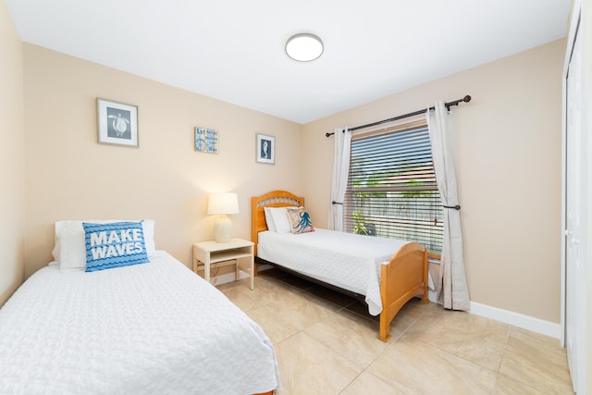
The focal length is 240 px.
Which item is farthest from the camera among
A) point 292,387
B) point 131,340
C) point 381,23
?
point 381,23

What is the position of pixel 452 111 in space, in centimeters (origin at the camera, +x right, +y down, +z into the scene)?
(162, -89, 248)

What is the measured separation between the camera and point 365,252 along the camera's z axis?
85.2 inches

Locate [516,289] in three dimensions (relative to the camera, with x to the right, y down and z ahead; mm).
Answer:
(1949, 809, 2127)

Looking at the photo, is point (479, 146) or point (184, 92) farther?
point (184, 92)

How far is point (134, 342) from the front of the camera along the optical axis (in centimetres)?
90

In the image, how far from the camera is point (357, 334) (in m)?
2.00

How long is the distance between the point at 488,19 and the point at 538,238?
5.81 ft

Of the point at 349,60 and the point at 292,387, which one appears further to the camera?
the point at 349,60

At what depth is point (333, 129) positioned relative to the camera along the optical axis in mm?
3701

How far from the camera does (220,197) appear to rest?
9.48 feet

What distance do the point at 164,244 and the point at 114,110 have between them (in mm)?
1447

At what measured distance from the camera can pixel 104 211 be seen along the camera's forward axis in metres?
2.31

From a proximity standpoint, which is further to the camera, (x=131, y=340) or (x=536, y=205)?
(x=536, y=205)

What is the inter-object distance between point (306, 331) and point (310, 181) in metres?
2.43

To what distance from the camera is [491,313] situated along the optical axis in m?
2.23

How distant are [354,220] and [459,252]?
1356 millimetres

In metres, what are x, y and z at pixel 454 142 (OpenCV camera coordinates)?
(1.63, -0.56, 2.47)

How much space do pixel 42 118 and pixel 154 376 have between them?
2.45 metres

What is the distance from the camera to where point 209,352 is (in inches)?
36.8

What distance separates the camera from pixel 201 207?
2.96 metres

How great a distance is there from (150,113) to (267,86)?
131 centimetres

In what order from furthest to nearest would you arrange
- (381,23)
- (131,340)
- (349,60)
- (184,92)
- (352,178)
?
(352,178)
(184,92)
(349,60)
(381,23)
(131,340)
